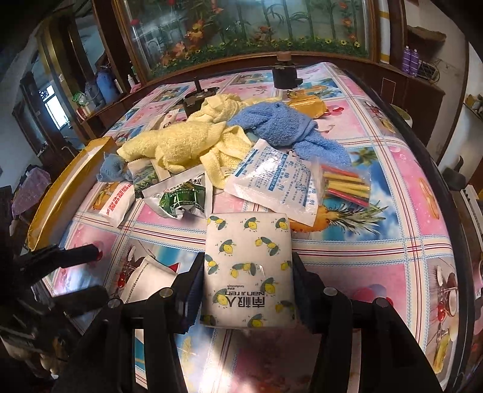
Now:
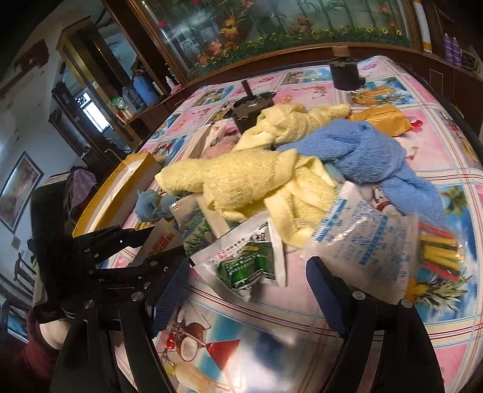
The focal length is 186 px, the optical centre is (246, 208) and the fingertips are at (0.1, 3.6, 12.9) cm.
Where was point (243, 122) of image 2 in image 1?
[190, 108]
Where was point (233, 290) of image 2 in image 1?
[170, 214]
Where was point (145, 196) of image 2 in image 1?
[113, 157]
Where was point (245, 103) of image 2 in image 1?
[194, 95]
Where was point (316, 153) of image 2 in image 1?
[239, 124]
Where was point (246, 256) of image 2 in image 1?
[184, 188]
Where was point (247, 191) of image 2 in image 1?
[187, 148]
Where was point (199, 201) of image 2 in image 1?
[152, 161]
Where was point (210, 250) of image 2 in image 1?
[157, 187]
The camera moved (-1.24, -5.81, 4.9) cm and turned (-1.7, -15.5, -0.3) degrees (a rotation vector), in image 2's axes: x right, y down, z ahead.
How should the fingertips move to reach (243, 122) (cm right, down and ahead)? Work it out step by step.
Match in image 1: (190, 108)
Lens distortion: too large to triangulate
Estimated depth ≈ 20.8 cm
Right of the camera ≈ -0.3 cm
Down from the camera ≈ -10.3 cm
From the fingertips = (right, down, depth) - fingertips = (-0.3, -10.3, 20.8) - (0.1, 3.6, 12.9) = (-0.4, -13.9, 7.9) cm
Between the fingers? no
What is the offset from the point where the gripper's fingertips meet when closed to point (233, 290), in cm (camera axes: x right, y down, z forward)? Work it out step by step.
Match in image 1: (170, 214)
Lens distortion: too large to triangulate
Estimated depth ≈ 12.2 cm
Right of the camera ≈ -0.9 cm
Down from the camera ≈ 5.8 cm
From the fingertips = (right, down, depth) - fingertips = (-0.9, 5.8, 12.2) - (0.1, 3.6, 12.9) = (-1.0, 2.2, -0.7) cm
Between the fingers? no
